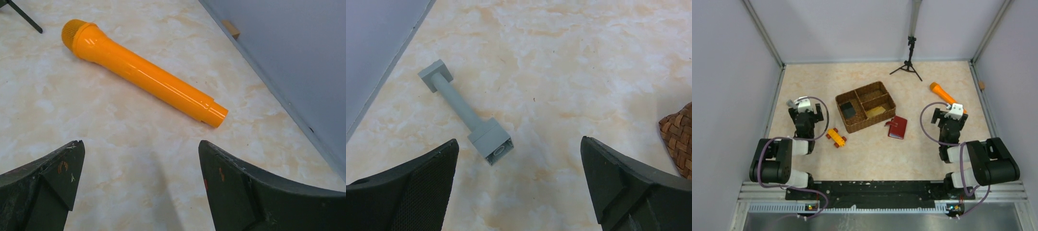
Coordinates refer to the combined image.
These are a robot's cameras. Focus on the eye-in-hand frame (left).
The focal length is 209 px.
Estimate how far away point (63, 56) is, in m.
0.297
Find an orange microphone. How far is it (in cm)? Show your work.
Position in the image: (143, 72)
Endpoints: (64, 26), (219, 124)
Span in pixels = √((219 − 64)² + (124 − 26)²) = 183 px
Actual span ≈ 23.0 cm
Depth = focal length × actual span ÷ span in pixels = 209 × 23.0 ÷ 183 = 26.3 cm
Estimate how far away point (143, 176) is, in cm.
21.3
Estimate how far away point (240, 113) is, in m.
0.266
